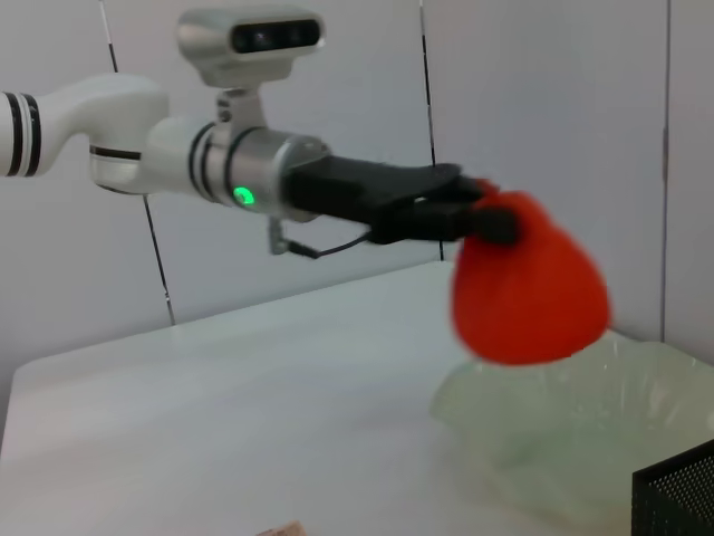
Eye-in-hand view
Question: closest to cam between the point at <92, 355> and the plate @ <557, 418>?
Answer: plate @ <557, 418>

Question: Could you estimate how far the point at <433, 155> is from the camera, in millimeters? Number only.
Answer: 982

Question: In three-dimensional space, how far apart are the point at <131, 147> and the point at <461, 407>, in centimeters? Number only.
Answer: 30.9

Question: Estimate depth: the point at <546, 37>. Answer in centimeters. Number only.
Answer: 72.5

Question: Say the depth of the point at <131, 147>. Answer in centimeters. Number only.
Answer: 47.3

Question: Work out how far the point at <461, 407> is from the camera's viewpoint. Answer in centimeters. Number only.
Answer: 52.4

